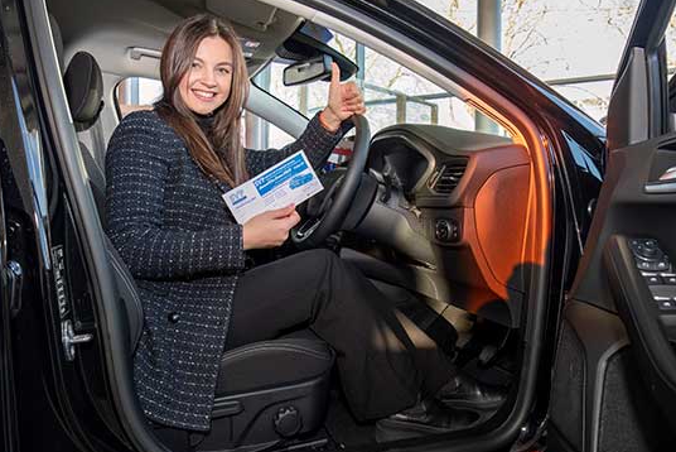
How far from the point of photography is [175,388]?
1.21 metres

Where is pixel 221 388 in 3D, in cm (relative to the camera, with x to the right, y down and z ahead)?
(-24, 34, 129)

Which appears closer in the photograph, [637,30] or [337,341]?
[637,30]

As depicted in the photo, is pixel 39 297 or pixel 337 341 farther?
pixel 337 341

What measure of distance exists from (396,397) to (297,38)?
1.16 metres

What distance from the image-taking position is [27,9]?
3.35ft

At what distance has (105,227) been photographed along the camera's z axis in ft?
4.34

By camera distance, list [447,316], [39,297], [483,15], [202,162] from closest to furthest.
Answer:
[39,297]
[202,162]
[447,316]
[483,15]

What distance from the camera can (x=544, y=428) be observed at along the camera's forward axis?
4.32 feet

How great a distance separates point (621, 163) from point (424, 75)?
17.7 inches

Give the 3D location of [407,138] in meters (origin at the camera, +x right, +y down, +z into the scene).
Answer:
(0.20, -0.25, 1.77)

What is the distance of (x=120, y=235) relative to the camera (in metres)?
1.20

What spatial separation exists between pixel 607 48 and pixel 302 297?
3792mm

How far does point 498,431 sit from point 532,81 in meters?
0.74

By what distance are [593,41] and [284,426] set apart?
4.14 meters

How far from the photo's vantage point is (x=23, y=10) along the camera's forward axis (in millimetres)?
1023

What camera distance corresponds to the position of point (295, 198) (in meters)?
1.30

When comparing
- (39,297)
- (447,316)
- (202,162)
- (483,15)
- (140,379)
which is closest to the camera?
(39,297)

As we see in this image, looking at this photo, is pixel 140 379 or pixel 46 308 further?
pixel 140 379

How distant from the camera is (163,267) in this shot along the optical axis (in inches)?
47.1

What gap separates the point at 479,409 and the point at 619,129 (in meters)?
0.78

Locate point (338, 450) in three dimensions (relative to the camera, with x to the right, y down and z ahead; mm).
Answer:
(1, 467, 1299)

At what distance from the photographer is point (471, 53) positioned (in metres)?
1.28
